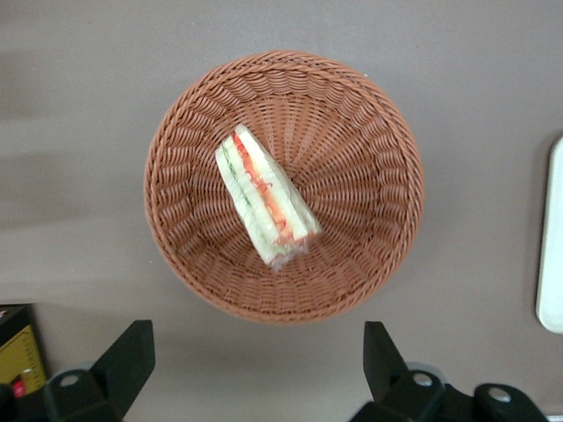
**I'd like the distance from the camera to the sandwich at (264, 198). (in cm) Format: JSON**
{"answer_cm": 32.6}

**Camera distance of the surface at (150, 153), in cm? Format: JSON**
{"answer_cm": 36.3}

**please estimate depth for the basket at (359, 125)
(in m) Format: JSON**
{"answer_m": 0.386}

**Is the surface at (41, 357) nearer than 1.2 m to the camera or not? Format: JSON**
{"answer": true}

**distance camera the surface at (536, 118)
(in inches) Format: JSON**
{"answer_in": 15.6}

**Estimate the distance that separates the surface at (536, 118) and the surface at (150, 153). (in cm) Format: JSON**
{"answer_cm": 42.6}

